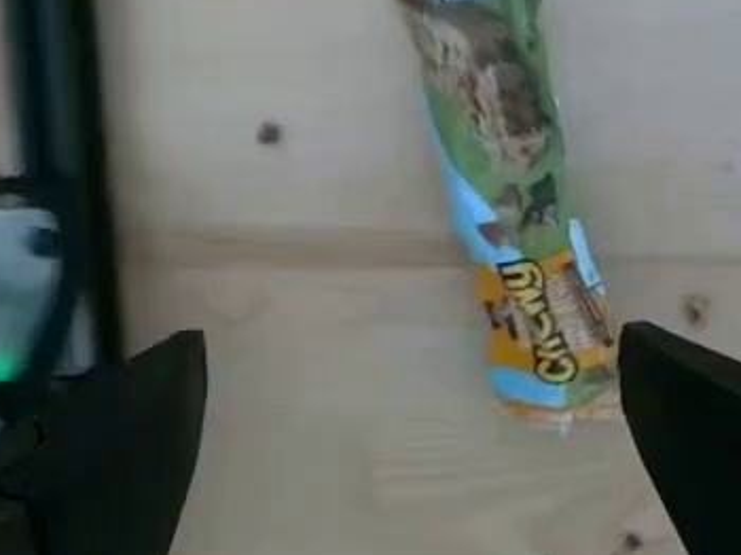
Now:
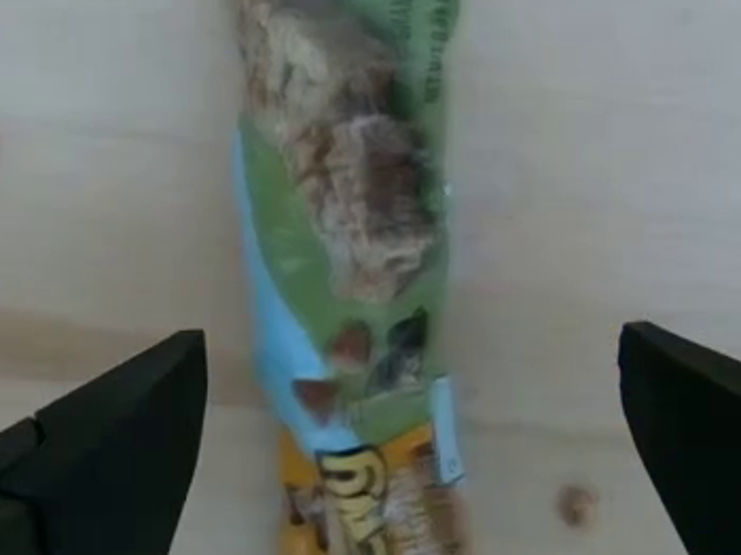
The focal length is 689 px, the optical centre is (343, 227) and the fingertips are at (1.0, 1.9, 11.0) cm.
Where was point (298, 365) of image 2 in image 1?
[479, 215]
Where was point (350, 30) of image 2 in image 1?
[477, 18]
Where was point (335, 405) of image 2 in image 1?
[504, 234]
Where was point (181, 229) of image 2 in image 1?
[397, 161]
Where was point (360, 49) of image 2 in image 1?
[485, 27]
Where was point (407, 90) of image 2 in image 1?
[517, 45]
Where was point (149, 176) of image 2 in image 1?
[374, 132]
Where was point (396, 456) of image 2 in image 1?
[550, 267]
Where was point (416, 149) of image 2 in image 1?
[529, 78]
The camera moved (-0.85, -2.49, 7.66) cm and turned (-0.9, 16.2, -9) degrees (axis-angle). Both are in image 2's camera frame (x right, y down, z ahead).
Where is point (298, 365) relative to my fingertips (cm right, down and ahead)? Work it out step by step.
Match in image 1: (479, 215)
Lens distortion: small
With the camera's turn undone = (479, 215) rotated by (0.9, -16.2, 9) degrees = (284, 210)
Disparity in y = 210 - 365 = -155 px
Pixels from centre = 210 - 227 = -17 px
Depth = (focal length * move down - pixels from centre * move ahead) / disparity = (689 * (-2.49) - (-17) * 7.66) / (-155) = (-1715.61 - (-130.22)) / (-155) = -1585.39 / (-155) = 10.2 cm
Right of the camera = (x - centre x) * depth / focal length = (298 - 343) * 10.2 / 689 = -0.7 cm
Down from the camera = (y - centre y) * depth / focal length = (365 - 227) * 10.2 / 689 = 2.0 cm
Offset = (right, down, depth) - fingertips = (-0.7, 2.0, 10.2) - (1.0, 1.9, 11.0) = (-1.7, 0.1, -0.8) cm
Would the fingertips close on that exact spot? yes
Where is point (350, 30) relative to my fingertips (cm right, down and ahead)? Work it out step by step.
Match in image 1: (477, 18)
Lens distortion: small
With the camera's turn undone = (477, 18) rotated by (0.9, -16.2, 9) degrees = (313, 19)
Disparity in x = 313 - 350 = -37 px
Pixels from centre = 313 - 343 = -30 px
Depth = (focal length * move right - pixels from centre * move ahead) / disparity = (689 * (-0.85) - (-30) * 7.66) / (-37) = (-585.65 - (-229.8)) / (-37) = -355.85 / (-37) = 9.6 cm
Right of the camera = (x - centre x) * depth / focal length = (350 - 343) * 9.6 / 689 = 0.1 cm
Down from the camera = (y - centre y) * depth / focal length = (30 - 227) * 9.6 / 689 = -2.7 cm
Offset = (right, down, depth) - fingertips = (0.1, -2.7, 9.6) - (1.0, 1.9, 11.0) = (-0.9, -4.6, -1.4) cm
Would the fingertips close on that exact spot? no
